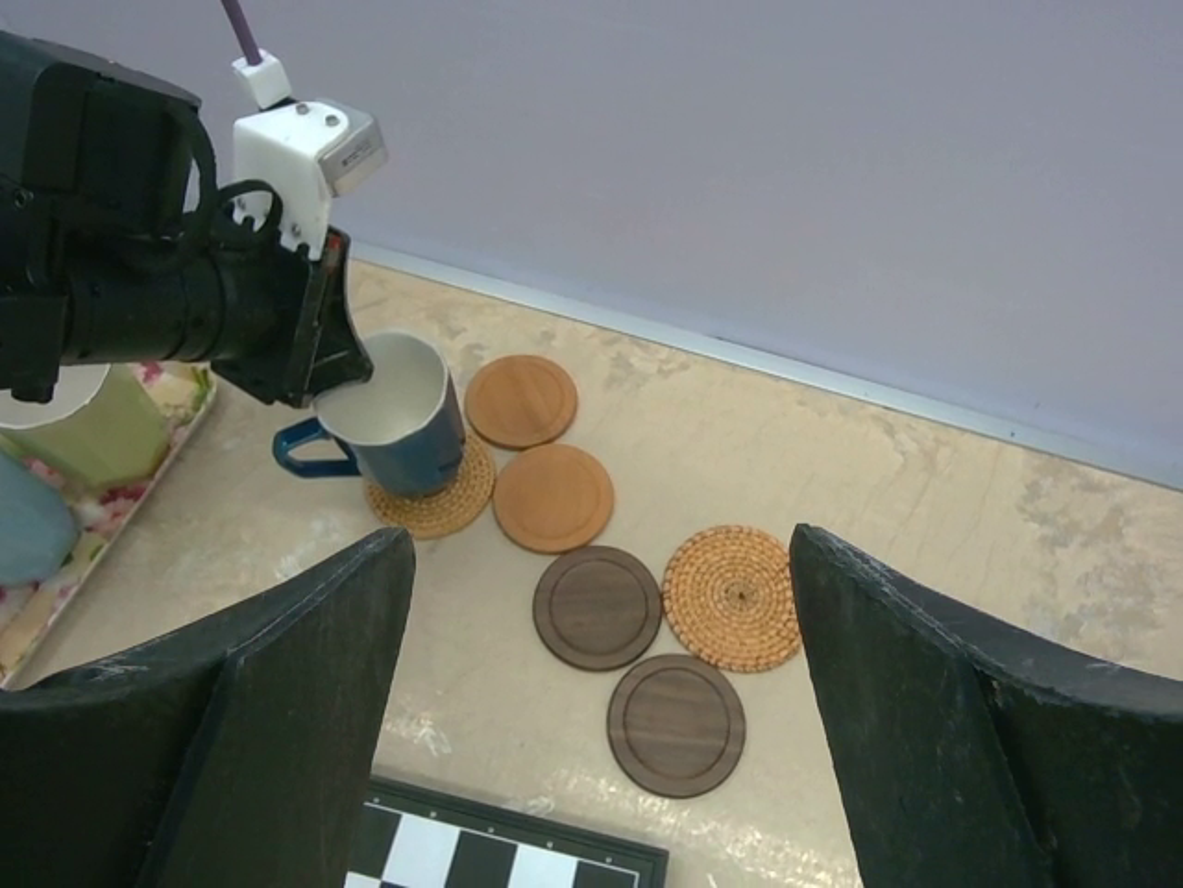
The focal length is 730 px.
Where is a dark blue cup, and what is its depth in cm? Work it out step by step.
Location: (396, 424)
Edges: (363, 473), (389, 331)
Span in the image = √((389 - 363)² + (473 - 331)²) = 144 px
Physical span ≈ 9.4 cm
Depth = focal length × physical span / span in the image = 730 × 9.4 / 144 = 47.7 cm
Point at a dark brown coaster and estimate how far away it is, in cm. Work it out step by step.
Location: (675, 713)
Edges: (677, 655), (677, 796)
Span in the image = 796 - 655 = 141 px
Physical span ≈ 8.7 cm
Depth = focal length × physical span / span in the image = 730 × 8.7 / 141 = 45.0 cm
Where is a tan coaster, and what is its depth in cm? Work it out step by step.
Location: (725, 591)
Edges: (718, 528), (739, 671)
Span in the image = √((739 - 718)² + (671 - 528)²) = 145 px
Physical span ≈ 10.4 cm
Depth = focal length × physical span / span in the image = 730 × 10.4 / 145 = 52.4 cm
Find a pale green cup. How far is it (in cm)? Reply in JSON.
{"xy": [100, 433], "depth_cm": 47.4}
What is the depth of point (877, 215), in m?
0.504
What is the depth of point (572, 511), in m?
0.544
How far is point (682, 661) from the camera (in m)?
0.494
